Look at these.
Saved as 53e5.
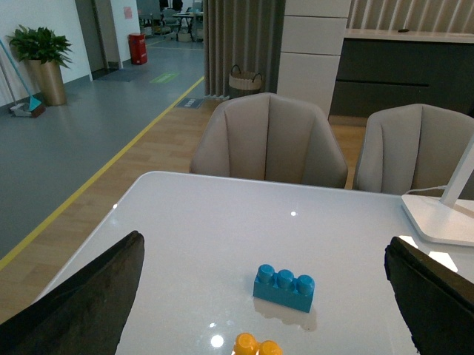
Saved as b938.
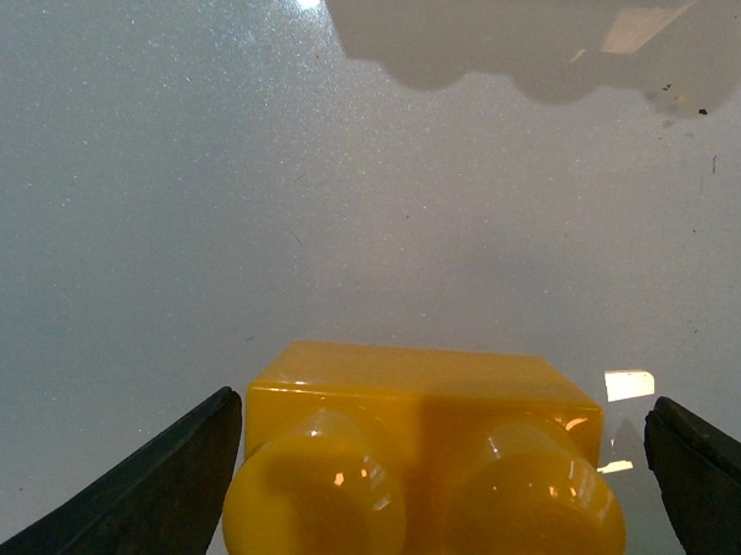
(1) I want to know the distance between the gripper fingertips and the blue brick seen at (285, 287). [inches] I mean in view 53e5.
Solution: 15.3 in from the fingertips.
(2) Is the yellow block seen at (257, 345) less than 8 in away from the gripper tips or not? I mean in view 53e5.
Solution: no
